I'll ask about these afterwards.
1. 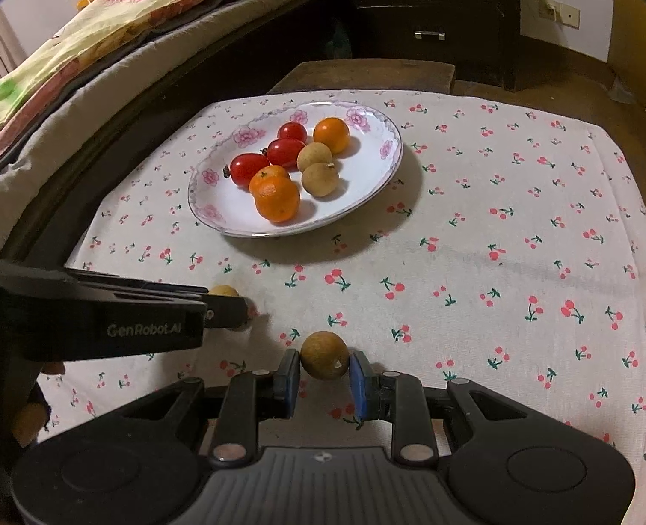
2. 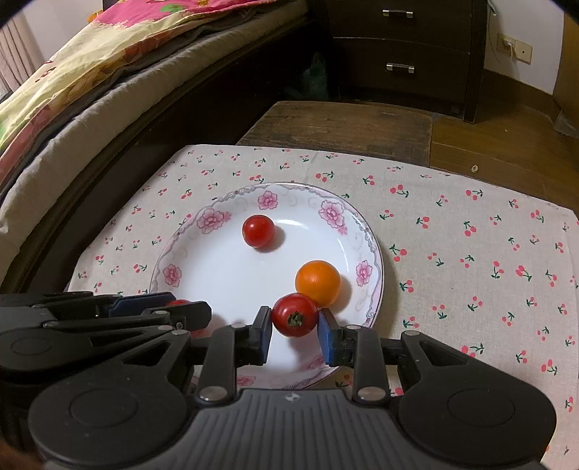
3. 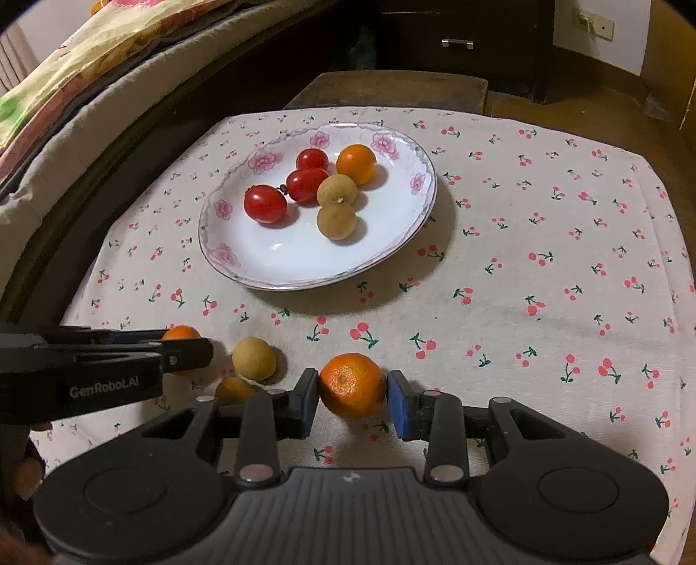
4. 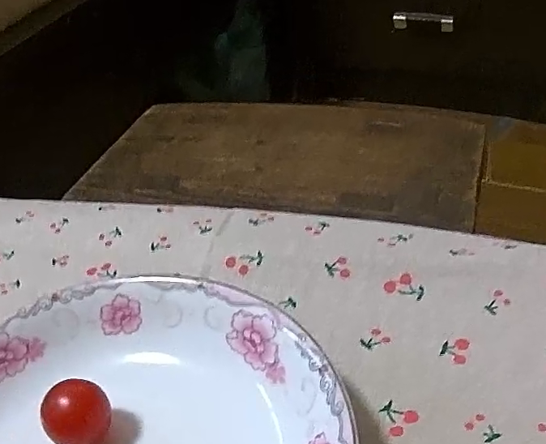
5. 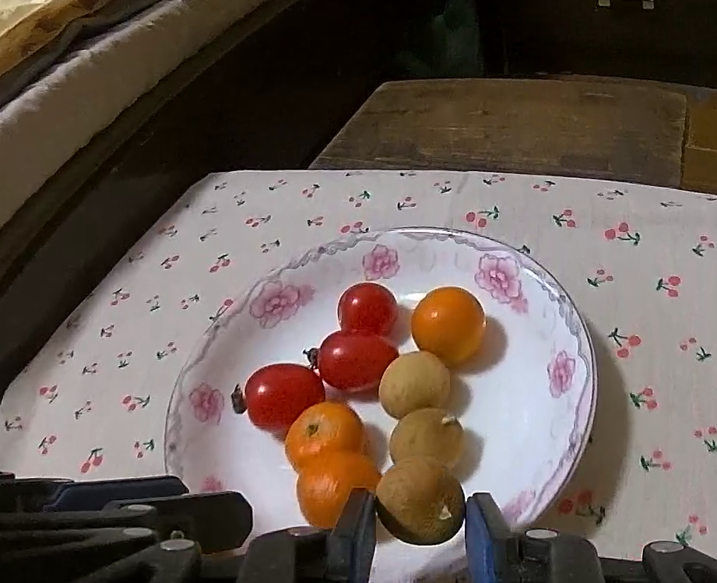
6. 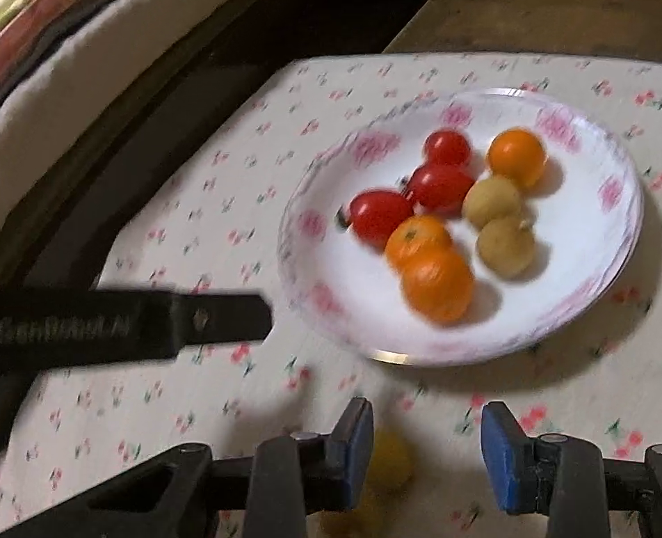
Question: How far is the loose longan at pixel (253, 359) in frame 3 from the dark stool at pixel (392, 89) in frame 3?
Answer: Approximately 39.5 centimeters

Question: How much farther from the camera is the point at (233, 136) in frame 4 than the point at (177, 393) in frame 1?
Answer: 36.7 centimeters

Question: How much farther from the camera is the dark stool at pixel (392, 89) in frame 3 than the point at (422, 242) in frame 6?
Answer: 13.4 centimeters

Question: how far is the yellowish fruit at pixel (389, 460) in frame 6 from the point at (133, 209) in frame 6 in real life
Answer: Approximately 30.7 centimeters

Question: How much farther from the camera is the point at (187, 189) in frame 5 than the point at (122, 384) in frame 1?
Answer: 28.6 centimeters

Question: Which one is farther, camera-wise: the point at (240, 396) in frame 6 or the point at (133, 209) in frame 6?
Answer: The point at (133, 209) in frame 6

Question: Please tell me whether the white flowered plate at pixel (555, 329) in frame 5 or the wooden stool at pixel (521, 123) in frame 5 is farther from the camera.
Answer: The wooden stool

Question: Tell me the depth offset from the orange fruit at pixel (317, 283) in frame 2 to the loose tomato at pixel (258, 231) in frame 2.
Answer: Approximately 4.5 centimeters

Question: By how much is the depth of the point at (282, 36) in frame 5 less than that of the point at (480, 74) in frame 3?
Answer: 15.8 centimeters

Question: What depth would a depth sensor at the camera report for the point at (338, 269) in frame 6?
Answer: Approximately 27.6 centimeters

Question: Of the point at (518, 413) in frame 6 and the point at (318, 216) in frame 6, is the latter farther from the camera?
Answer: Yes

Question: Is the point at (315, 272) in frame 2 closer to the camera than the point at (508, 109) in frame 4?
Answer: Yes

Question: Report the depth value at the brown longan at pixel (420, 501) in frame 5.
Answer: Approximately 13.3 centimeters

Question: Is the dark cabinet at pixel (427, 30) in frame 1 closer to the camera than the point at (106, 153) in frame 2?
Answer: No

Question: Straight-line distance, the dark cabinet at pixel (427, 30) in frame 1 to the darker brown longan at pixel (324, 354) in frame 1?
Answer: Approximately 101.3 centimeters

